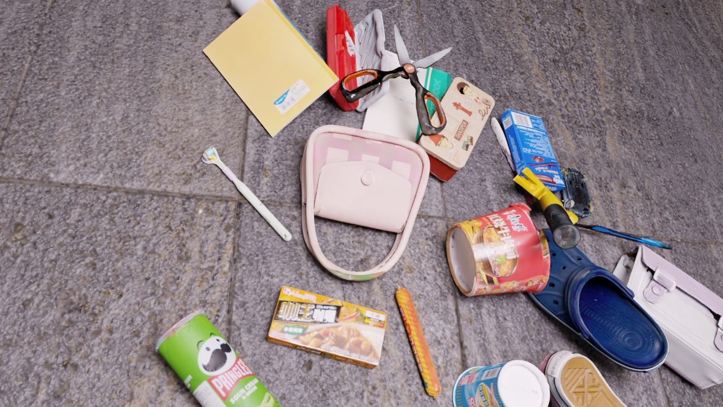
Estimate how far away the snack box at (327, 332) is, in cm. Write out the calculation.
Edges: (274, 312), (383, 342)
Actual size across the view ≈ 15.4 cm
Apparent size = √((383 - 274)² + (342 - 312)²) = 113 px
Focal length ≈ 520 px
Depth = focal length × actual size / apparent size = 520 × 15.4 / 113 = 70.9 cm
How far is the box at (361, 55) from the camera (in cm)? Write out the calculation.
Edges: (337, 4), (345, 110)
Actual size across the view ≈ 18.7 cm
Apparent size = √((345 - 337)² + (110 - 4)²) = 106 px
Depth = focal length × actual size / apparent size = 520 × 18.7 / 106 = 91.7 cm
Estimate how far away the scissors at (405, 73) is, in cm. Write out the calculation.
Edges: (340, 80), (445, 127)
Actual size across the view ≈ 19.0 cm
Apparent size = √((445 - 340)² + (127 - 80)²) = 115 px
Depth = focal length × actual size / apparent size = 520 × 19.0 / 115 = 85.9 cm
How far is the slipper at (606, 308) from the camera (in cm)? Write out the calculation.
Edges: (543, 229), (658, 366)
Actual size across the view ≈ 26.2 cm
Apparent size = √((658 - 543)² + (366 - 229)²) = 179 px
Depth = focal length × actual size / apparent size = 520 × 26.2 / 179 = 76.1 cm
